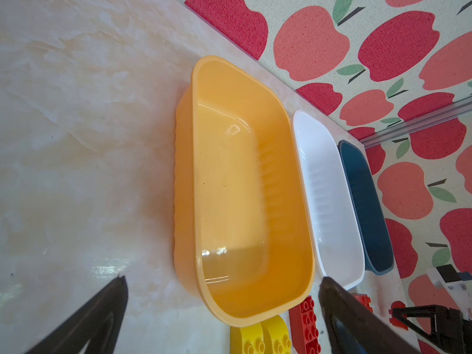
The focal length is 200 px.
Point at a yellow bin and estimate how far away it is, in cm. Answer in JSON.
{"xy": [245, 263], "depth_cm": 24.5}
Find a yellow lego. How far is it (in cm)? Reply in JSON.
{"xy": [247, 337], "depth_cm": 20.6}
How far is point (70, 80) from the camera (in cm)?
18.1
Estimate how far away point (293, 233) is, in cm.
25.2
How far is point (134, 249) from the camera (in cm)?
17.7
